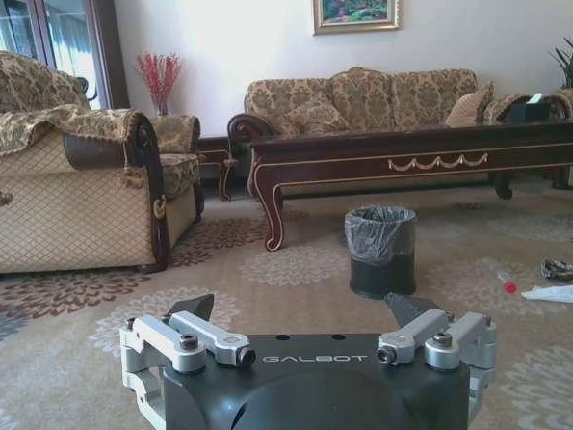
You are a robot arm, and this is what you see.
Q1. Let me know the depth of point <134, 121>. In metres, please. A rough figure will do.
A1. Somewhere near 1.4 m.

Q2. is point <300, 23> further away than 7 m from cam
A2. nope

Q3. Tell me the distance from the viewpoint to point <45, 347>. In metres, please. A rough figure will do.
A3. Looks like 1.1 m.

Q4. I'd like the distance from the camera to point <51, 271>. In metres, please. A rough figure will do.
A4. That's 1.7 m.

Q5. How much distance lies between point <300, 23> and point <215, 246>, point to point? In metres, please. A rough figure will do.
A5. Around 2.5 m.

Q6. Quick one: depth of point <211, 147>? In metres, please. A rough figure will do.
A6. I'd say 2.9 m.

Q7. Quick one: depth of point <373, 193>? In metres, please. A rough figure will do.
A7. The depth is 2.9 m.

